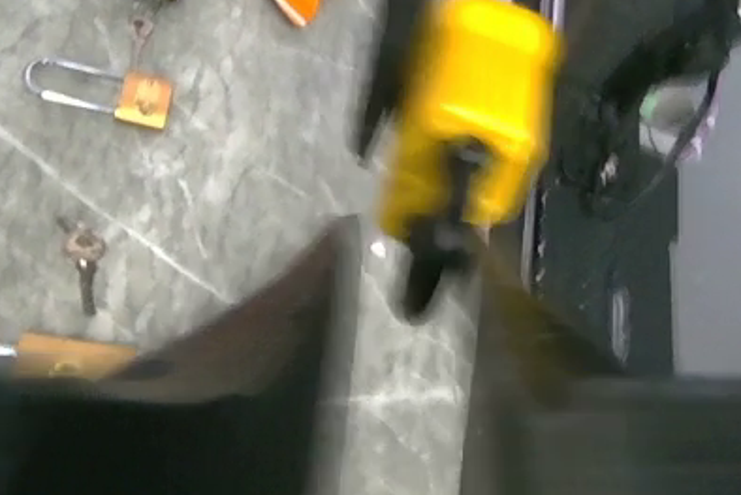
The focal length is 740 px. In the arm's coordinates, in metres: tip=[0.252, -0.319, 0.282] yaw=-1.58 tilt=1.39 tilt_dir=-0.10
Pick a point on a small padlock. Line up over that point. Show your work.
Small padlock: at (145, 98)
Going straight down, the gripper lands at: (408, 237)
Error right in the picture ≈ -0.053 m
Error up in the picture ≈ 0.156 m
Picture right, in the arm's axes = (cos(yaw), sin(yaw)) = (cos(-1.58), sin(-1.58)) = (-0.009, -1.000)
Picture up, in the arm's axes = (-sin(yaw), cos(yaw)) = (1.000, -0.009)
Move = error right × picture right + error up × picture up = -0.053 × (-0.009, -1.000) + 0.156 × (1.000, -0.009) = (0.156, 0.052) m
New position = tip + move = (0.252, -0.319) + (0.156, 0.052) = (0.408, -0.267) m
Distance to move = √(0.156² + 0.052²) = 0.164 m
Lined up already (within 0.02 m)? 0.164 ≥ 0.02, so no
